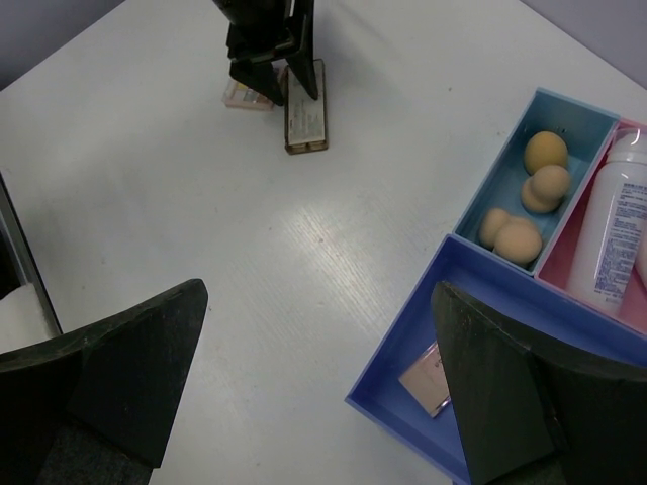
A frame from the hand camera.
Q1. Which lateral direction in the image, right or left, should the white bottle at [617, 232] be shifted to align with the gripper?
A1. left

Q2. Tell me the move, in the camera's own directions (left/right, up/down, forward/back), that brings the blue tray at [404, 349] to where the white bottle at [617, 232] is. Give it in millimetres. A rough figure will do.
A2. right by 161 millimetres, up by 113 millimetres, back by 68 millimetres

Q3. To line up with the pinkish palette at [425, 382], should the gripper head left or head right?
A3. right

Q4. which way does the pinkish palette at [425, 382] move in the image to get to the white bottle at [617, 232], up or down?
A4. up

